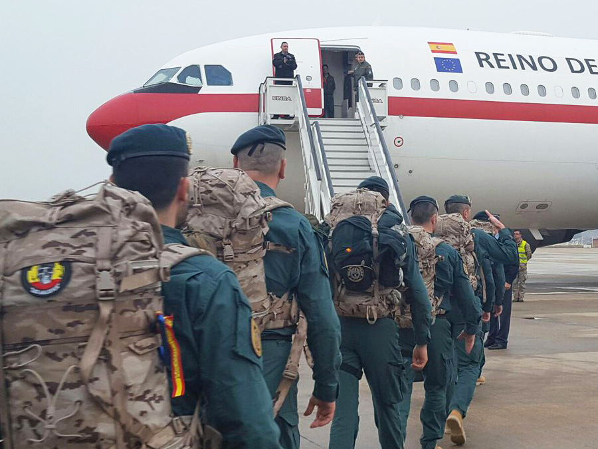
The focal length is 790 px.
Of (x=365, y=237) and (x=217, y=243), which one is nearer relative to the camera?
(x=217, y=243)

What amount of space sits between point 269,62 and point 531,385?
7.56m

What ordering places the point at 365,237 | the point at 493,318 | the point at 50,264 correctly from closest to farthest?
the point at 50,264 < the point at 365,237 < the point at 493,318

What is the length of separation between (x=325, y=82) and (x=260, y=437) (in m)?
12.2

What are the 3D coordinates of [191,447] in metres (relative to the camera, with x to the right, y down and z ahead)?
(-0.24, 0.49, 1.75)

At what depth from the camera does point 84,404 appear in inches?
63.2

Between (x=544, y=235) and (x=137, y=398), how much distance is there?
16675mm

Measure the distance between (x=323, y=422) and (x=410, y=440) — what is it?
7.05ft

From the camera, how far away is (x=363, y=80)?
12234 millimetres

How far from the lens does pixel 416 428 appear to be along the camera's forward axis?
544cm

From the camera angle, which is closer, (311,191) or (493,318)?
(493,318)

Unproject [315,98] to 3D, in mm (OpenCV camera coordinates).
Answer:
(251, -1944, 12185)

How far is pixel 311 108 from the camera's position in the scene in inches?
477

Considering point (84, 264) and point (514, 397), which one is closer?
point (84, 264)

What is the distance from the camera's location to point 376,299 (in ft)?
13.3

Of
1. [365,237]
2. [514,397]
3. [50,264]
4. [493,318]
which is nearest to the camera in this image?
[50,264]

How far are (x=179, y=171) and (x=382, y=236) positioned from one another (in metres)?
2.10

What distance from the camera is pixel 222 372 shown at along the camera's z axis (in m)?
1.75

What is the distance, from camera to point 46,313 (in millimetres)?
1592

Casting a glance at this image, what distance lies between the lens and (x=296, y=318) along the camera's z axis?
3.18m

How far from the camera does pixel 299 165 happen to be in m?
12.3

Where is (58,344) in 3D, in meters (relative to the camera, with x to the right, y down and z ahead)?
(-0.48, 0.24, 1.60)

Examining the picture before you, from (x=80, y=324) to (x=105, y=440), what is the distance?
24 centimetres
